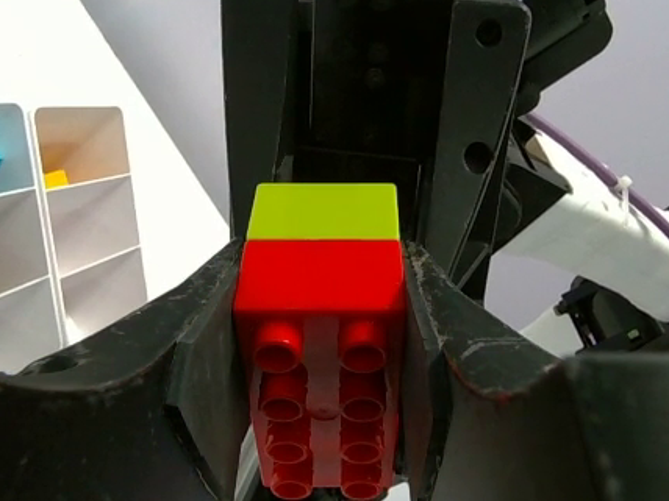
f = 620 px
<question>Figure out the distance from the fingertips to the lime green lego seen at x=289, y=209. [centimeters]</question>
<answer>~2cm</answer>
